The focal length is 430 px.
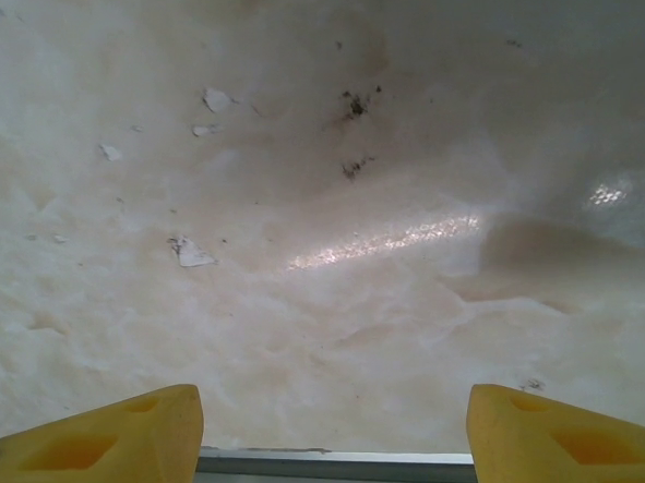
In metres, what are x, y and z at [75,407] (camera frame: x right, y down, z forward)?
(-0.138, 0.093, 0.240)

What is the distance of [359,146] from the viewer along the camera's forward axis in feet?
0.37

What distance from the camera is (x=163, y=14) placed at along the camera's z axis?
0.379 ft

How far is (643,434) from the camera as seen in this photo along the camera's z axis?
66 millimetres

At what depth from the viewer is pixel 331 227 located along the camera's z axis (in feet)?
0.42

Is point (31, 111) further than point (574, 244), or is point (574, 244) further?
point (31, 111)

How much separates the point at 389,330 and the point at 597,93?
87 millimetres

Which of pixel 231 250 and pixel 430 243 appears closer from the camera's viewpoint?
pixel 430 243

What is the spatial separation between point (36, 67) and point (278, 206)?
91 mm

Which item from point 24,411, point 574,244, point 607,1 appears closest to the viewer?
point 607,1

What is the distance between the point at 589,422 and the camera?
0.231ft

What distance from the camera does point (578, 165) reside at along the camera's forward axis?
98 mm

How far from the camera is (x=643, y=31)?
0.08 meters

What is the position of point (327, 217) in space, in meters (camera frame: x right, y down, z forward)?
(0.002, -0.007, 0.128)

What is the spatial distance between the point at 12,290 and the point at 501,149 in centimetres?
22.1

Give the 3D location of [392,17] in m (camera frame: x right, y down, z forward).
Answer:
(0.016, -0.051, 0.097)

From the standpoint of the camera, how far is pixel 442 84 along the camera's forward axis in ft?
0.33

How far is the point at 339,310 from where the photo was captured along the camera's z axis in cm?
14.2

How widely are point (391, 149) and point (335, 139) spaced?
0.01m

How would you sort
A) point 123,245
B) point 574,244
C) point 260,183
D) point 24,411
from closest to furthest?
point 574,244 → point 260,183 → point 123,245 → point 24,411

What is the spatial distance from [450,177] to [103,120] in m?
0.11

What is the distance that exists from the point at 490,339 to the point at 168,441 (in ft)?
0.31

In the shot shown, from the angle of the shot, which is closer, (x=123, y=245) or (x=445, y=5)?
(x=445, y=5)
